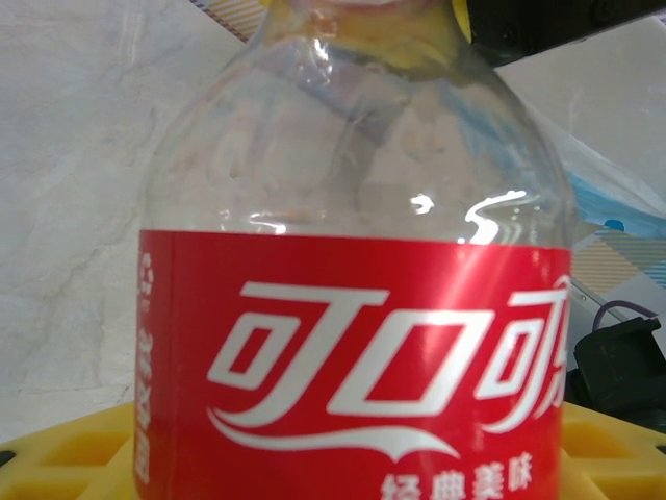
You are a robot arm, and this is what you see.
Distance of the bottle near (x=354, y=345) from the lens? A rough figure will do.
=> 5cm
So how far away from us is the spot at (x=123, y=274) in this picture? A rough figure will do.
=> 31cm
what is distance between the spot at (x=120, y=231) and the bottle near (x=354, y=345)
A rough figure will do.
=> 33cm
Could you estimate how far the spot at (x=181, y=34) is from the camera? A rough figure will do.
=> 54cm
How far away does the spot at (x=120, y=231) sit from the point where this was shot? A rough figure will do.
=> 33cm
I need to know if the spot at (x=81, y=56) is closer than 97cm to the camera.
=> yes
